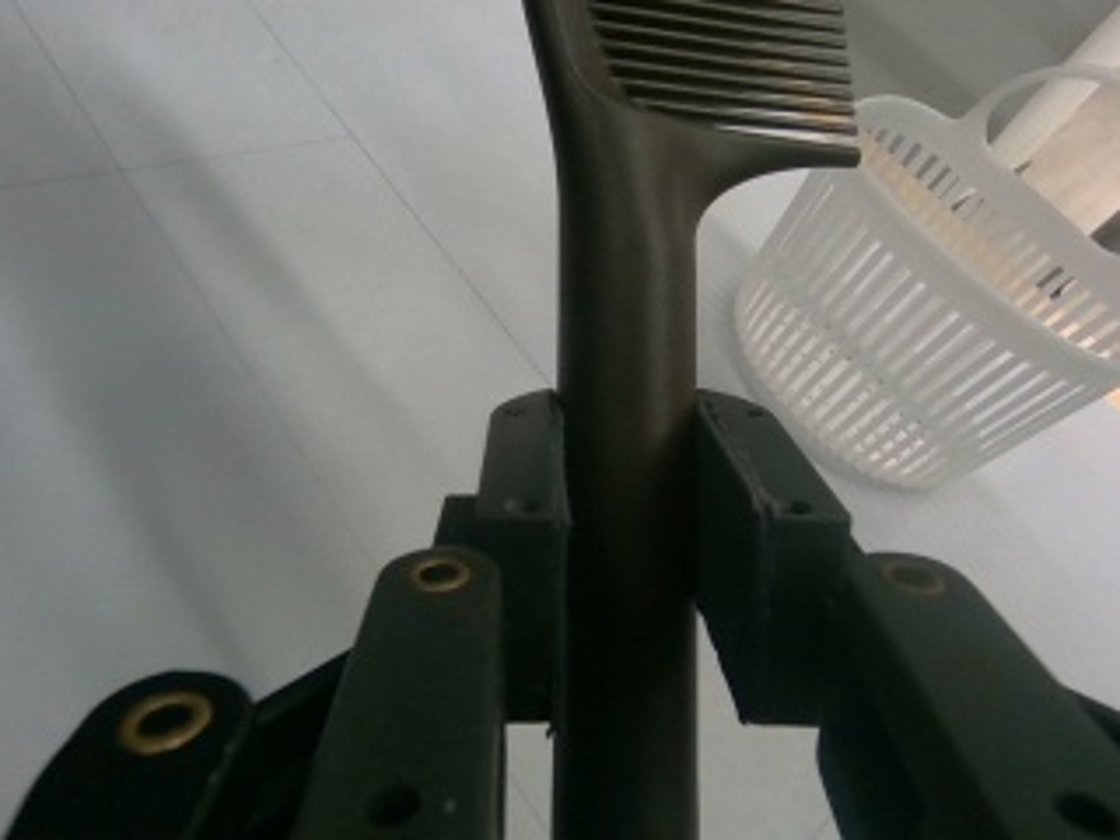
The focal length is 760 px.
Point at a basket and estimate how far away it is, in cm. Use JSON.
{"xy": [946, 320], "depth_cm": 24.5}
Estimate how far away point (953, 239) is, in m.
0.317
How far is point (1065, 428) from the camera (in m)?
0.382
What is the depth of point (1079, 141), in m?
2.168
